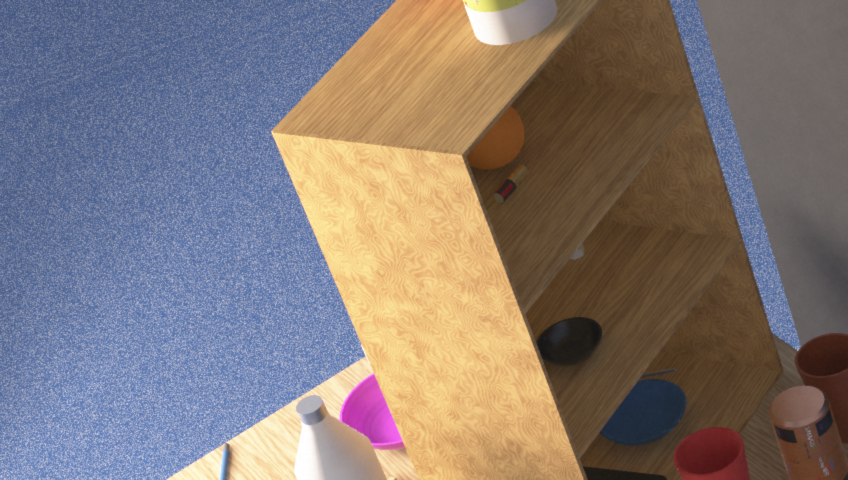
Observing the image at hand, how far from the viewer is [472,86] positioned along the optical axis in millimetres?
2548

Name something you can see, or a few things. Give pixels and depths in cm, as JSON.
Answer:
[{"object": "bowl", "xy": [646, 413], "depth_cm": 300.2}]

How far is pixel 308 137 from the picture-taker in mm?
2570

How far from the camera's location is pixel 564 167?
9.009 feet

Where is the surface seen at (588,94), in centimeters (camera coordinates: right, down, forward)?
(18.2, -16.1, 284.7)

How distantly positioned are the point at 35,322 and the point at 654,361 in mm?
2485

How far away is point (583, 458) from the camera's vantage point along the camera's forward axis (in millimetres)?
2979

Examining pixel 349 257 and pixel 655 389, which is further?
pixel 655 389

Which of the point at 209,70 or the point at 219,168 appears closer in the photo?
the point at 219,168

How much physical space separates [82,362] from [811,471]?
2.62 m

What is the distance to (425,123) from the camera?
2520mm

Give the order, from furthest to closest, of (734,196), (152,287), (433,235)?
(152,287) → (734,196) → (433,235)

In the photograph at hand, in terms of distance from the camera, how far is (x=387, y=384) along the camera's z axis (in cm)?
277.6

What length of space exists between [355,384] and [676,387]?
0.46m

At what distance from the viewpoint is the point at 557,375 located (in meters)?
2.79

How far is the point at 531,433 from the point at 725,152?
241.3 cm

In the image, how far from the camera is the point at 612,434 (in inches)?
117.37

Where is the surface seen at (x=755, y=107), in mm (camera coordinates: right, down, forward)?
(433, -173, 3355)
